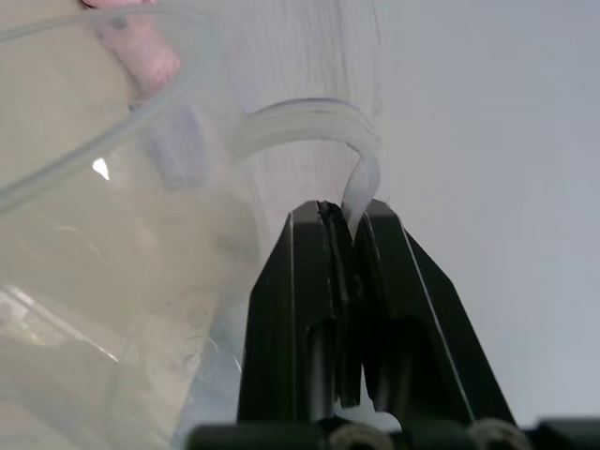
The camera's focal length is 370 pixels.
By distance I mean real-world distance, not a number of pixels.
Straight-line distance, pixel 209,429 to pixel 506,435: 2.0 inches.
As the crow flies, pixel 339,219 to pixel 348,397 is 1.5 inches.
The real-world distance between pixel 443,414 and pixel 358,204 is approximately 1.8 inches.
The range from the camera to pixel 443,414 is 2.9 inches.
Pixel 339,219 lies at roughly 3.1 inches from the camera.
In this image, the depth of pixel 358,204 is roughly 3.1 inches.
